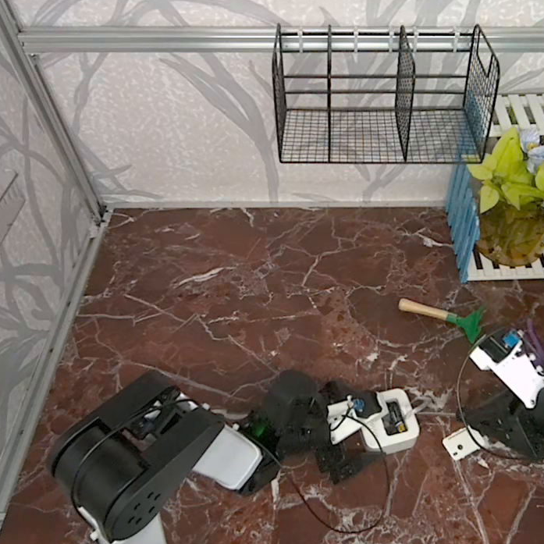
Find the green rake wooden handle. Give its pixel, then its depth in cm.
(471, 321), 104.2 cm
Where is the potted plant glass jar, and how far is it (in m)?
(535, 191), 0.921 m
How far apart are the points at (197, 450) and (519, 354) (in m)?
0.37
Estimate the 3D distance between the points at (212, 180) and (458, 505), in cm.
79.0
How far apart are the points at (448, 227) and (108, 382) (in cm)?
70.4
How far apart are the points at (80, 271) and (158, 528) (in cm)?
74.4
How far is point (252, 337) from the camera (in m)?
1.03
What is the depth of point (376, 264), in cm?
113.8
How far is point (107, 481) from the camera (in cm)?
47.4
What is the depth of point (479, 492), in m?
0.86
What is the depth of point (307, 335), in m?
1.03
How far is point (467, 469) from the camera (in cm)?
88.0
